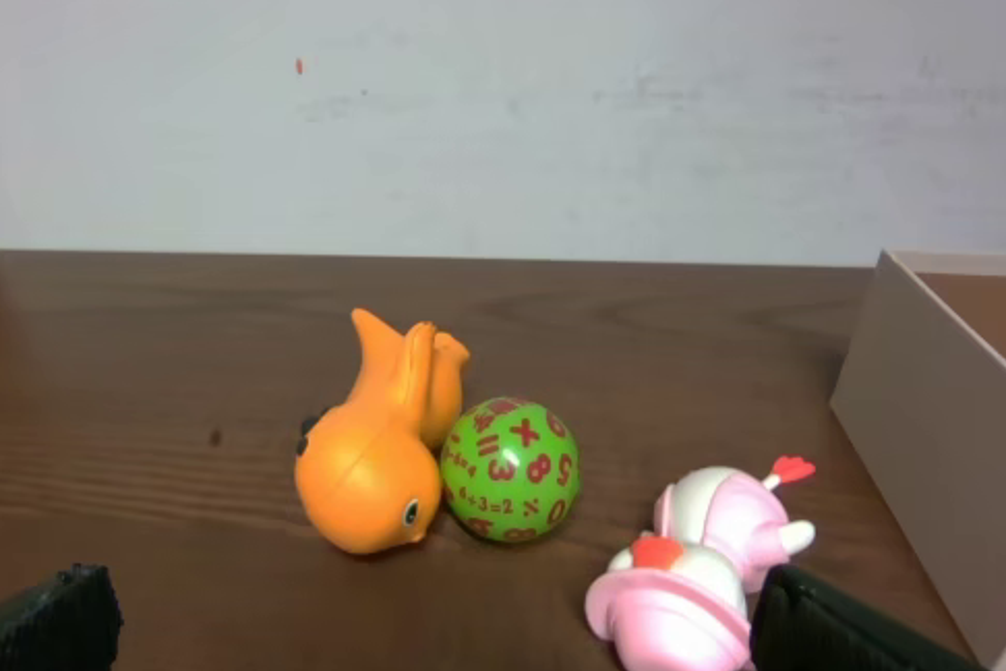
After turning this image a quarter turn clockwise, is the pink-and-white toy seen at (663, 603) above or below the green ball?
below

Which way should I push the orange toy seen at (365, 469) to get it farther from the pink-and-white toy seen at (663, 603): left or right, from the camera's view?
left

